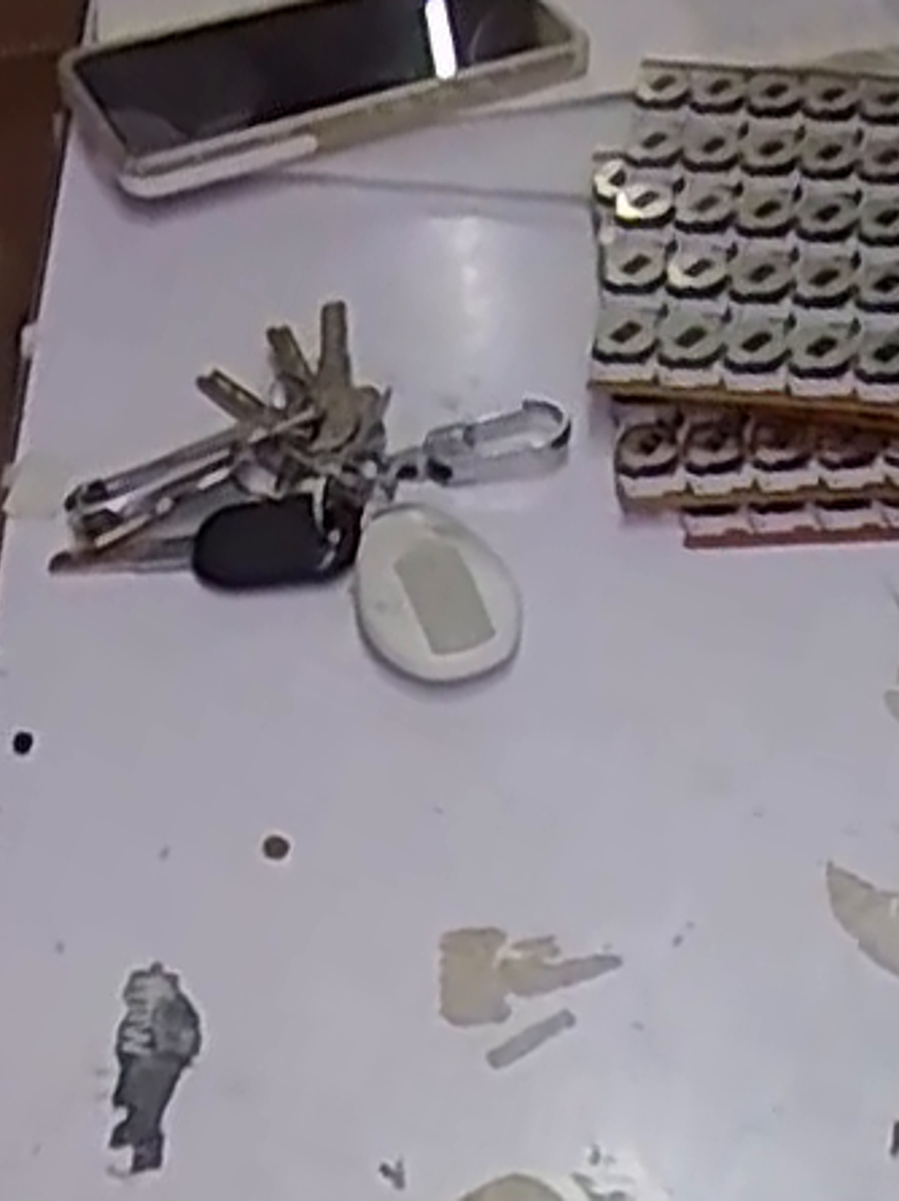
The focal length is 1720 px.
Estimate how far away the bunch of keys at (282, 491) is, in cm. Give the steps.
Edge pixels: (61, 503), (518, 642)
Actual size ≈ 12.9 cm
Apparent size = √((518 − 61)² + (642 − 503)²) = 478 px
Distance = focal length × actual size ÷ apparent size = 1720 × 12.9 ÷ 478 = 46.4 cm
